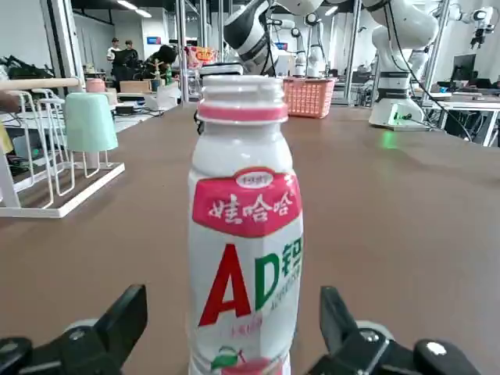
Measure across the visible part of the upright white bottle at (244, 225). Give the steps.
Actual size ~ 5.5 cm
Opposite edges: (188, 225), (302, 225)
Size in pixels = 302 - 188 = 114 px
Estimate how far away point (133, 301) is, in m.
0.126
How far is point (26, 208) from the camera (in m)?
0.422
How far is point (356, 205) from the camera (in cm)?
49.3
